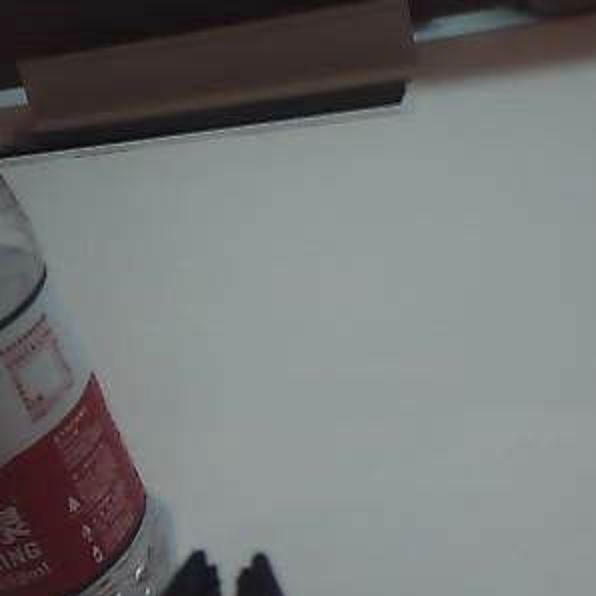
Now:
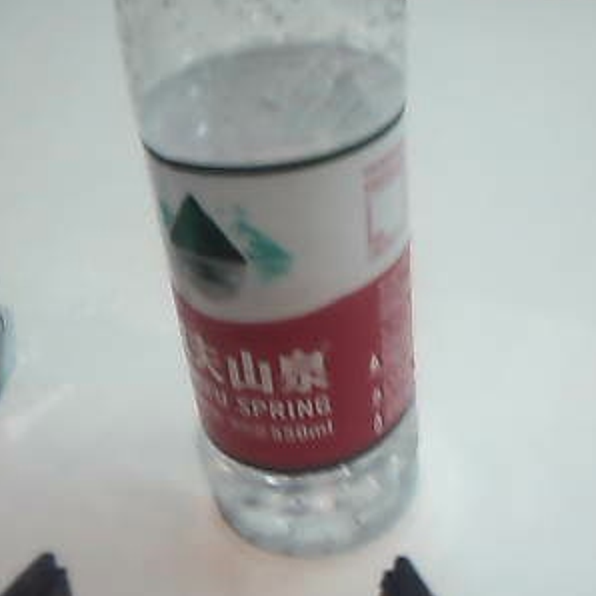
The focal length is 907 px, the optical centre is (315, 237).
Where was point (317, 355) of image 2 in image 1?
[10, 509]
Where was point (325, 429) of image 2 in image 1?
[42, 570]
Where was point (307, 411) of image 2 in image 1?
[19, 558]
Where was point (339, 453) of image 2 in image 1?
[67, 587]
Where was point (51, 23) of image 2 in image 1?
out of view
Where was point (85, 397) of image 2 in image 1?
out of view
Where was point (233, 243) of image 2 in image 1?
out of view
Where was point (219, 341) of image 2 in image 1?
out of view
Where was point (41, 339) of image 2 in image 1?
out of view
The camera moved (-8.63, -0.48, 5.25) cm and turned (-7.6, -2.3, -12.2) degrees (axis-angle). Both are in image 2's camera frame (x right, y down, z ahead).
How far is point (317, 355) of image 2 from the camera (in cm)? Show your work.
Match in image 1: (10, 509)
Lens distortion: small
Without the rotation = (10, 509) rotated by (7.6, 2.3, 12.2) degrees = (21, 317)
Disparity in x = 21 - 317 = -296 px
Pixels from centre = 21 - 315 = -294 px
Depth = (focal length · move right - pixels from centre · move ahead) / disparity = (907 · (-8.63) - (-294) · 5.25) / (-296) = (-7827.41 - (-1543.5)) / (-296) = -6283.91 / (-296) = 21.2 cm
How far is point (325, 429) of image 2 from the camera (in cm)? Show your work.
Match in image 1: (42, 570)
Lens distortion: small
Without the rotation = (42, 570) rotated by (7.6, 2.3, 12.2) degrees = (41, 379)
Disparity in x = 41 - 325 = -284 px
Pixels from centre = 41 - 315 = -274 px
Depth = (focal length · move right - pixels from centre · move ahead) / disparity = (907 · (-8.63) - (-274) · 5.25) / (-284) = (-7827.41 - (-1438.5)) / (-284) = -6388.91 / (-284) = 22.5 cm
